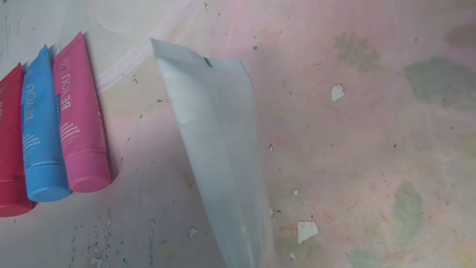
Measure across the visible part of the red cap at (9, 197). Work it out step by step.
Real size ≈ 2.9 cm
Edges: (8, 181), (11, 216)
Size in the image = √((11 - 8)² + (216 - 181)²) = 35 px
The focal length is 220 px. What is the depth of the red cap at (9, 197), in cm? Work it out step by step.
Depth = focal length × real size / size in the image = 220 × 2.9 / 35 = 18.2 cm
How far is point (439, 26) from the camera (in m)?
0.149
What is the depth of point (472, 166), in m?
0.134
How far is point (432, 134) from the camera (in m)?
0.141
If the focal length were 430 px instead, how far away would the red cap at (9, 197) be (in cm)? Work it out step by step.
Depth = focal length × real size / size in the image = 430 × 2.9 / 35 = 35.6 cm
